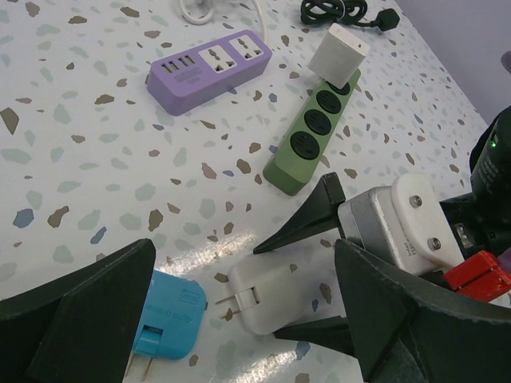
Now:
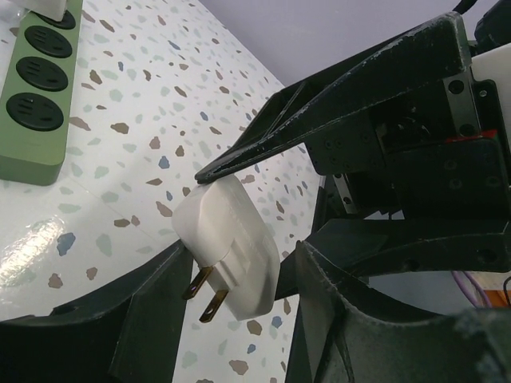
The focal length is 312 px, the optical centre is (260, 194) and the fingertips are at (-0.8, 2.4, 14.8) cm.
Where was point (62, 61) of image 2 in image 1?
[332, 116]
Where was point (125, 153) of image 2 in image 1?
[347, 193]
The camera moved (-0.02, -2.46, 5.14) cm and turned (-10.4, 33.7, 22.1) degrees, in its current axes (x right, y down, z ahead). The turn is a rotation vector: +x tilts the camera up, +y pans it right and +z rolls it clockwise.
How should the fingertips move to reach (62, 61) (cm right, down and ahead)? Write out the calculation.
Same point in image 1: (332, 116)
Lens distortion: small, but the parallax is too slight for a reliable depth
Depth ≈ 28.4 cm
Right of the camera ≈ -18.3 cm
Down from the camera ≈ -12.2 cm
Offset = (right, down, depth) - fingertips = (-18.3, -12.2, 28.4) - (-0.8, 2.4, 14.8) = (-17.5, -14.6, 13.6) cm
Is that point where the fingertips would close? no
